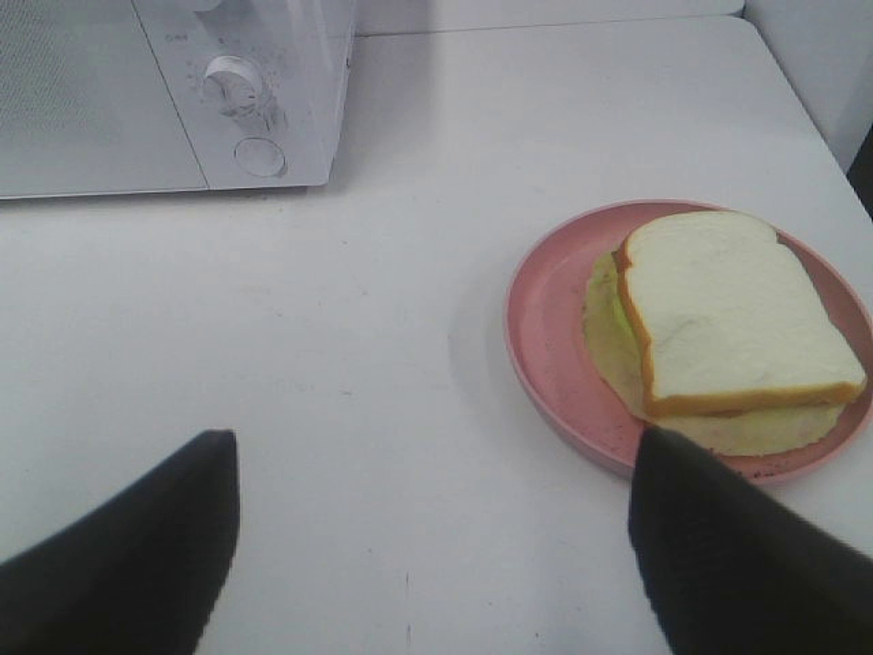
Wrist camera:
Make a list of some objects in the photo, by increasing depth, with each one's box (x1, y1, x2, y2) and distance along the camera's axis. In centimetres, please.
- sandwich: [582, 212, 866, 456], 37.4 cm
- pink plate: [505, 201, 873, 483], 42.7 cm
- gray microwave: [0, 0, 355, 198], 46.1 cm

